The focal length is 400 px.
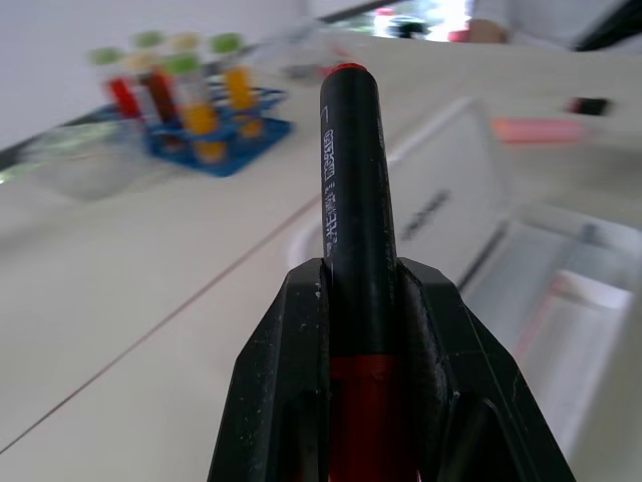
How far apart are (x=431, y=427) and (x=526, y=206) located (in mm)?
301

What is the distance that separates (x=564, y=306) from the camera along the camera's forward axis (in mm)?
243

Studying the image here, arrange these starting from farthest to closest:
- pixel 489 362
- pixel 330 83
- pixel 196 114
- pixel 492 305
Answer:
pixel 196 114
pixel 492 305
pixel 330 83
pixel 489 362

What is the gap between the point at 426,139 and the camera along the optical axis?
0.247 metres

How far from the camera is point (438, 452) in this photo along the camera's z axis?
0.204 feet

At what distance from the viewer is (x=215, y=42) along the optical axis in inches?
16.49

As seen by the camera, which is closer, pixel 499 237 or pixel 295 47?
pixel 499 237

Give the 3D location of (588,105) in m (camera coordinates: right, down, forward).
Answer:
(0.285, -0.146, 0.418)

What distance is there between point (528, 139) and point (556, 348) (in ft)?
0.813

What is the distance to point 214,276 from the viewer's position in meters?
0.315

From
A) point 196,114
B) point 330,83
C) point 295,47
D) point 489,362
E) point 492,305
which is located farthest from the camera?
point 295,47

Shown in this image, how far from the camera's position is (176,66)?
379 mm

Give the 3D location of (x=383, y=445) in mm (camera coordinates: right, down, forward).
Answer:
(12, 38, 73)

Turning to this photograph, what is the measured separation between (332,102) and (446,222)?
0.167 meters

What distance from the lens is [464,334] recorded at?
6.5 centimetres

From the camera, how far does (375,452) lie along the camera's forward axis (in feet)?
0.238

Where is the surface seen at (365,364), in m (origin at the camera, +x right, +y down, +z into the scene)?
(0.009, 0.024, 0.078)

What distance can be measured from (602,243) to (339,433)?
0.281 meters

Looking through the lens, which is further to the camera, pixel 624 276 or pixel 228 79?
pixel 228 79

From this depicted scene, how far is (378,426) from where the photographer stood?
2.91 inches

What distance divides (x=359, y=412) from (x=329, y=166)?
60 mm

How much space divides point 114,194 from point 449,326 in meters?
0.449

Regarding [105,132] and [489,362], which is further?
[105,132]
